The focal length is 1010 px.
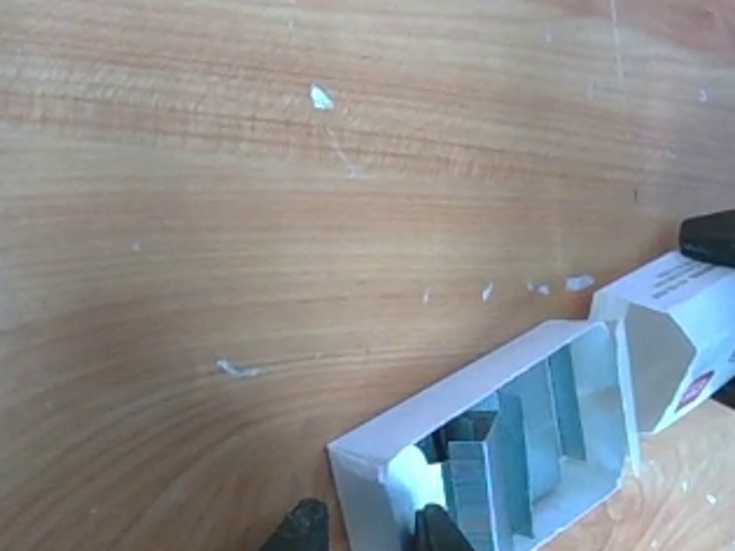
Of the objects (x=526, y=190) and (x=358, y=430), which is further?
(x=526, y=190)

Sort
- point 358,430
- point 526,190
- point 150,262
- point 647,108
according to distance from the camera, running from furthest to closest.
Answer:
point 647,108, point 526,190, point 358,430, point 150,262

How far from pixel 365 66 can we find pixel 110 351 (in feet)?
0.19

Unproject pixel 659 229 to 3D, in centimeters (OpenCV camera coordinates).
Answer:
(6.0, -0.9, 20.8)

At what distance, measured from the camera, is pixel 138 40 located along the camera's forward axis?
0.13 meters

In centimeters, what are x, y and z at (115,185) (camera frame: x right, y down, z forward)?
(-3.1, -1.1, 12.5)

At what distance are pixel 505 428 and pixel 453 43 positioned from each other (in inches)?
2.42

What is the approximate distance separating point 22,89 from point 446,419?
75mm

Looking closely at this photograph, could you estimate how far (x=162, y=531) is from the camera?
132mm

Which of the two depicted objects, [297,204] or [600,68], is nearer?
[297,204]

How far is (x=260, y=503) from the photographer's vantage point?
5.64 inches

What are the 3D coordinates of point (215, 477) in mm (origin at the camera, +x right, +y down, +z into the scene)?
(-21, 28, 138)

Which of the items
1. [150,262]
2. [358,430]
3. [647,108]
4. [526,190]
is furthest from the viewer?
[647,108]

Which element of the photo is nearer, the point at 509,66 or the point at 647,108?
the point at 509,66

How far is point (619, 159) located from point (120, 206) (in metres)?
0.11

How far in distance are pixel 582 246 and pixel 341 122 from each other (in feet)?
0.21

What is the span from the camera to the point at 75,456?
123 millimetres

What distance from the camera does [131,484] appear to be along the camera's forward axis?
12.9cm

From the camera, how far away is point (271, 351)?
14.3 cm

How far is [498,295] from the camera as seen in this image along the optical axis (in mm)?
176

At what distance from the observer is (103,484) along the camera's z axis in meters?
0.13

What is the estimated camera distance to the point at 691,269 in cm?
19.2

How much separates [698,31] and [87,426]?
151 mm
